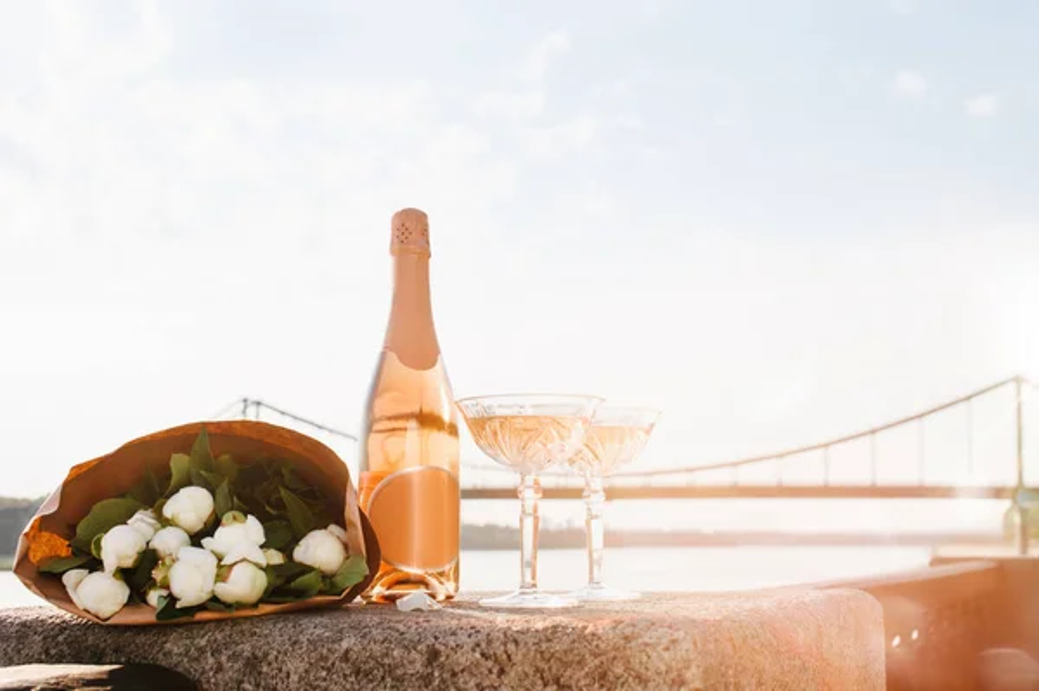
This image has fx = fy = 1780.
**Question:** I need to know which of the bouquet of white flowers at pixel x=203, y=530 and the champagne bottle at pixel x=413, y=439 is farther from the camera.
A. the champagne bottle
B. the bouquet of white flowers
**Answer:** A

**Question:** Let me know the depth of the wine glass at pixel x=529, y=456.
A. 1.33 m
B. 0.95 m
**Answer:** A

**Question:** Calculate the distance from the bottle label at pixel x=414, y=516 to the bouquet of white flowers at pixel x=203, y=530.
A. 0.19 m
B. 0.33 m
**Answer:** A

